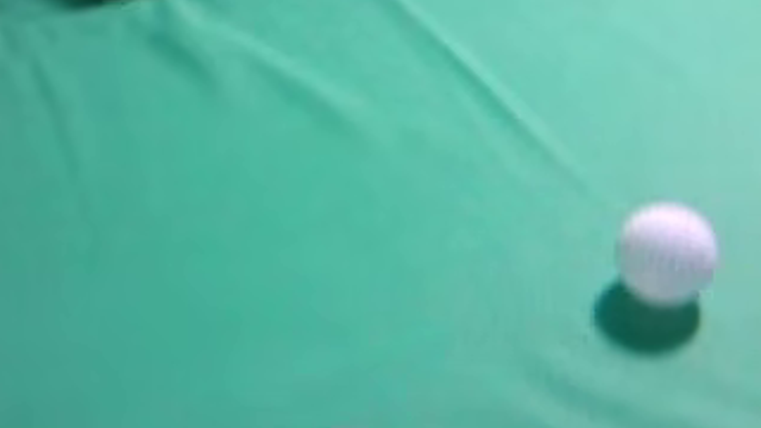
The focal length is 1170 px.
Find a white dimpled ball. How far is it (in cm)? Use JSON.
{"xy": [669, 253], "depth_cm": 46.0}
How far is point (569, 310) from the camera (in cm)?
48.7
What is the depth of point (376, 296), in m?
0.501
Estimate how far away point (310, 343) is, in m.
0.478
